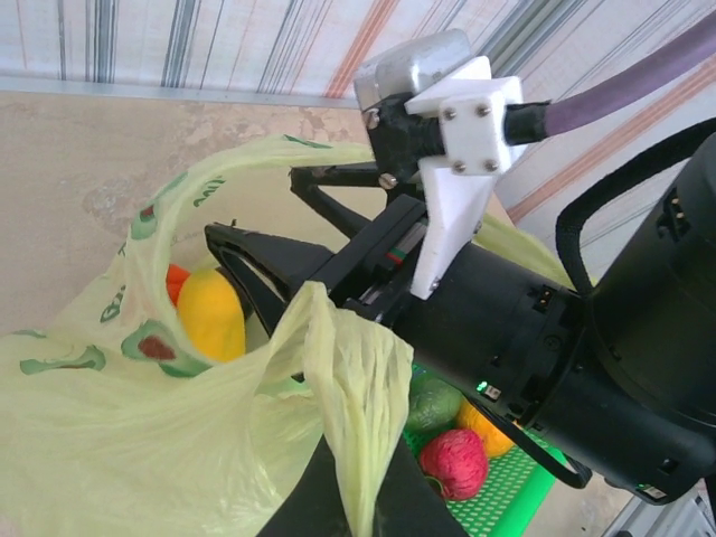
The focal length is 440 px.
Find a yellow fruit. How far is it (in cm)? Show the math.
Position in the image: (498, 444)
Edges: (459, 412), (505, 453)
Apparent span = √((505 - 459)² + (453 - 412)²) = 62 px
Physical span ≈ 6.3 cm
Distance from the camera = focal length × physical span / apparent span = 440 × 6.3 / 62 = 44.7 cm
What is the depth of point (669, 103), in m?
0.633
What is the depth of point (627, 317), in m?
0.124
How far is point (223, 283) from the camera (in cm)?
34.8
